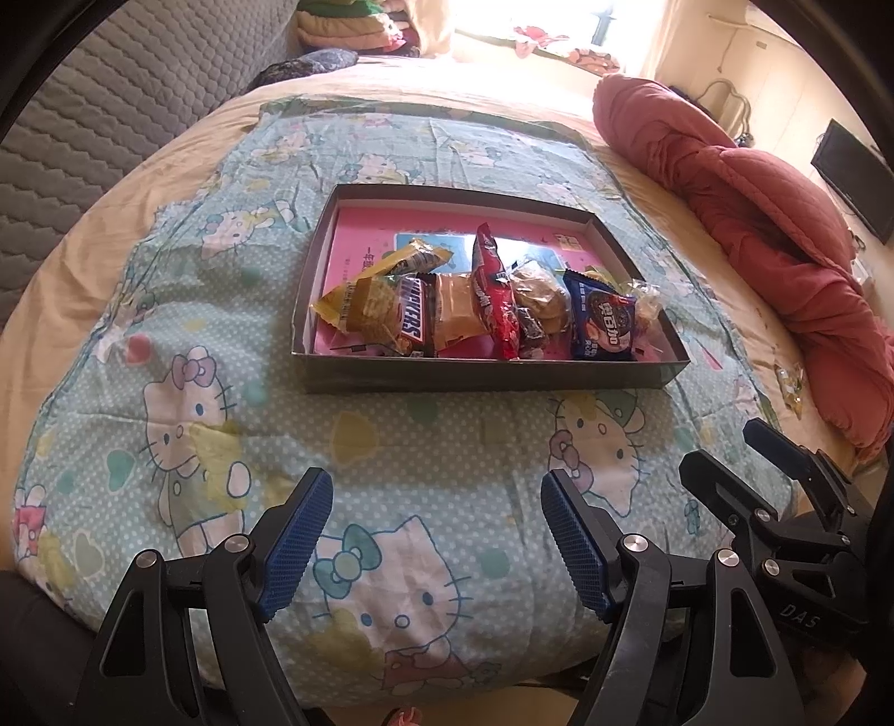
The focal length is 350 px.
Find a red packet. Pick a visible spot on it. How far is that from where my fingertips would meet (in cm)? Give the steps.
Where the fingertips would meet: pixel (439, 473), depth ~ 13.1 cm
Red packet: pixel (492, 290), depth ~ 22.5 cm
Ahead = object depth - fingertip depth = 22.5 - 13.1 = 9.4 cm
Right of the fingertips ~ 3.5 cm
Down from the fingertips ~ -9.7 cm
Distance = sqrt(ahead**2 + right**2 + down**2) = sqrt(9.4**2 + 3.5**2 + (-9.7)**2) = 14.0 cm
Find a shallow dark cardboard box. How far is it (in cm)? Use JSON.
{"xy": [486, 375], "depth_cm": 20.9}
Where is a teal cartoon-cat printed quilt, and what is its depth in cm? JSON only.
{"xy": [184, 402], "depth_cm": 17.0}
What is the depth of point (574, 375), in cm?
22.4
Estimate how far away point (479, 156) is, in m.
0.452
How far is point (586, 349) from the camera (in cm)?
23.4
